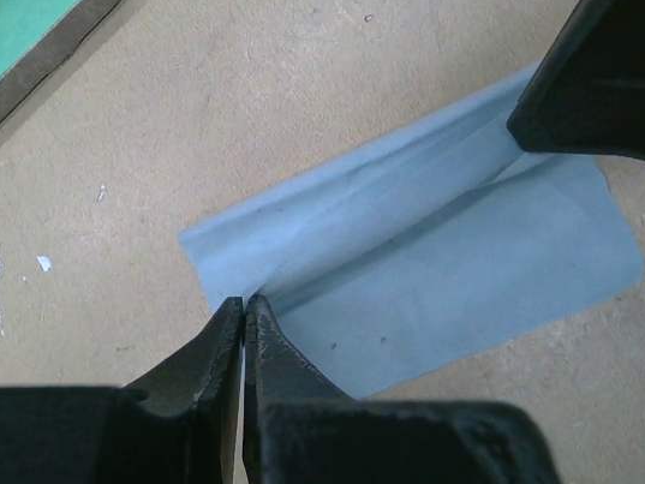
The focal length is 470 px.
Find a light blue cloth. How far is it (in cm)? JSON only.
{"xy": [440, 242], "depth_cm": 15.7}
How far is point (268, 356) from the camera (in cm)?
9.3
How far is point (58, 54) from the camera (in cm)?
17.8
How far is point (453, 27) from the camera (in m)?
0.159
